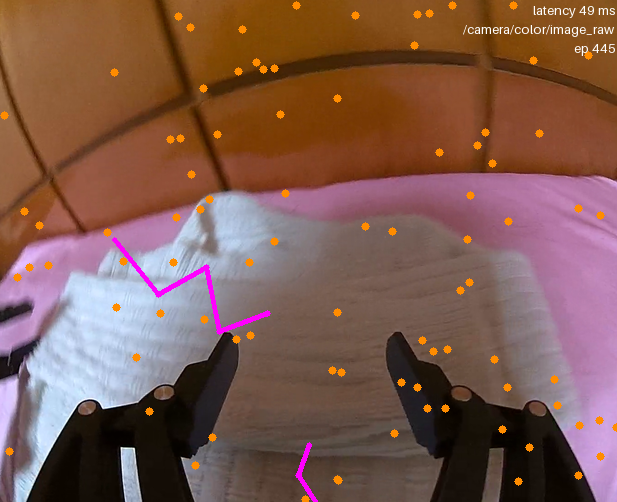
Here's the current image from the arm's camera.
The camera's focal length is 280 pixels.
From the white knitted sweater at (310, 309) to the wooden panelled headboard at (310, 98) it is 27.2cm.
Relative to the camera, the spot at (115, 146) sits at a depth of 36.4cm.
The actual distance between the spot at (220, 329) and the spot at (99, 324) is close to 17.9cm.
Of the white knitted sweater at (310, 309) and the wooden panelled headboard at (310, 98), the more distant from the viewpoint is the wooden panelled headboard.
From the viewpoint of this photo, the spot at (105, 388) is 20.7cm away.
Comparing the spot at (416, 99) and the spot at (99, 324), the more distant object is the spot at (416, 99).
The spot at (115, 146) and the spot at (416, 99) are 46.7cm apart.
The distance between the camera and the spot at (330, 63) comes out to 29.7cm.
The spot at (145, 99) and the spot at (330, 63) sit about 26.5cm from each other.
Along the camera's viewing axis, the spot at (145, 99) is 31.8cm out.
